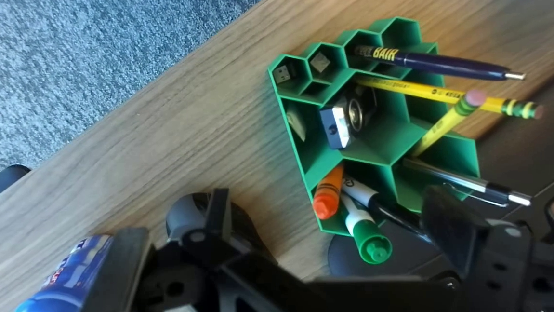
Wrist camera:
[INFO] the orange crayon at (325,203) measured width: 1.4 centimeters
[INFO] the orange crayon at (325,203) ↔ the dark blue pen at (436,63) distance: 9.7 centimeters
